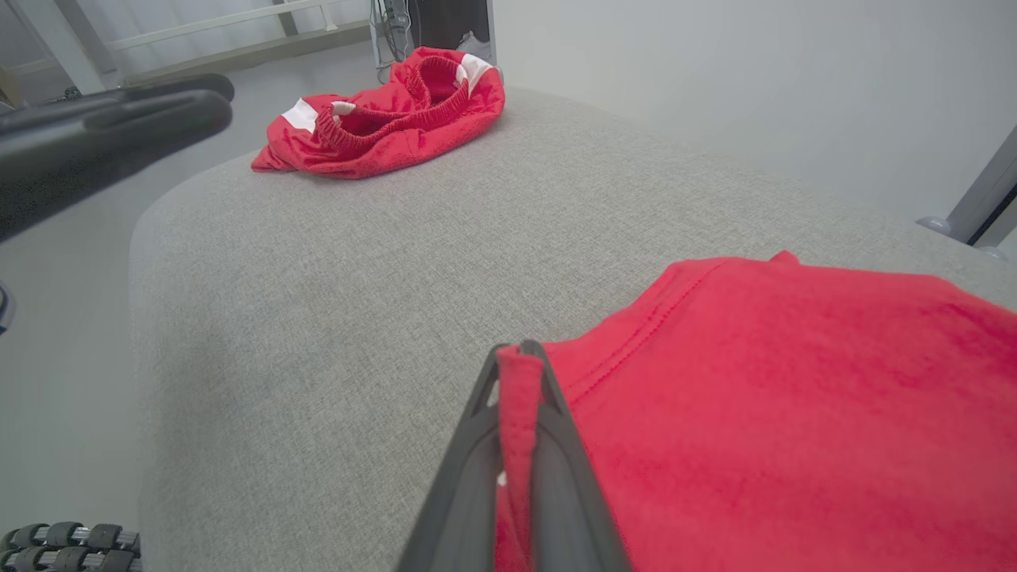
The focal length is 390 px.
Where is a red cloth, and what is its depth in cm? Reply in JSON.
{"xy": [369, 133], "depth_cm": 32.8}
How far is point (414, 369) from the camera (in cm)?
18.4
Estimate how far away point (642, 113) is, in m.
0.740
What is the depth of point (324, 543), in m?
0.142
